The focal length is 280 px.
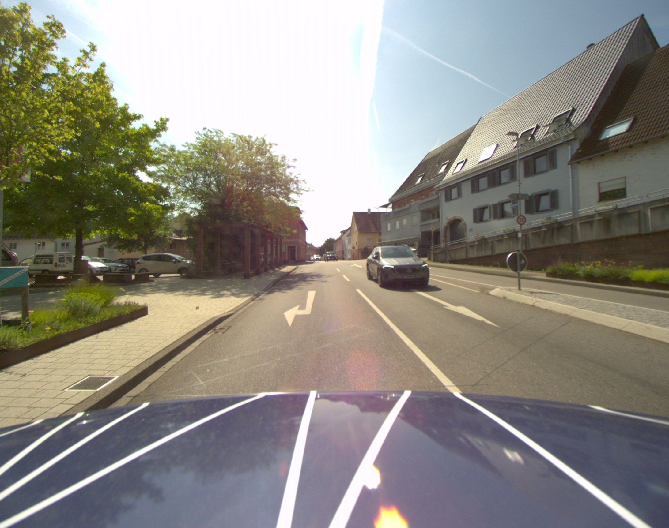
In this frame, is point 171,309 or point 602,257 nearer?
point 171,309

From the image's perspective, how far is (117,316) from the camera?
5385 mm

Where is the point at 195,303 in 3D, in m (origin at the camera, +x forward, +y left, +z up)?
(8.46, 4.35, -1.22)

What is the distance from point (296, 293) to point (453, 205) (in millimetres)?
24319

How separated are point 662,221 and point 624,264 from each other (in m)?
2.14

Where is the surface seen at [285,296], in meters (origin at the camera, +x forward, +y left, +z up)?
(10.23, 1.81, -1.17)

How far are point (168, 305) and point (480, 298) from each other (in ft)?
30.1

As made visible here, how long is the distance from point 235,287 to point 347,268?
11418 mm

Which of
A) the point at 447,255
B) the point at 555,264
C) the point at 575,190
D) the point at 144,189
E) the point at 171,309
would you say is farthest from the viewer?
the point at 447,255

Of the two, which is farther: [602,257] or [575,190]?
[575,190]

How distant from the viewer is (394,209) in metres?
40.4

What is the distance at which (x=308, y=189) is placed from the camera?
858 inches

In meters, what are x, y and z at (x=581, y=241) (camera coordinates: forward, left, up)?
(14.51, -11.98, 1.16)

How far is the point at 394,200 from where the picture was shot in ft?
142

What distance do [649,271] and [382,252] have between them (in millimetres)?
10591

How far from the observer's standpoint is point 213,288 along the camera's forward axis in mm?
11497

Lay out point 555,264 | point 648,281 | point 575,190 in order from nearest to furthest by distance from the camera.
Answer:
1. point 648,281
2. point 555,264
3. point 575,190

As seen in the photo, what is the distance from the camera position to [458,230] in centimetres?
2990

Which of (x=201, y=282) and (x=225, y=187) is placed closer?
(x=201, y=282)

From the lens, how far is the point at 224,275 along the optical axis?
16.8 metres

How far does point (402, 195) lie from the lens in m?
41.0

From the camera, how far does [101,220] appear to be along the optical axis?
410 inches

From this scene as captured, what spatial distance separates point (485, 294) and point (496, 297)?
0.87 metres
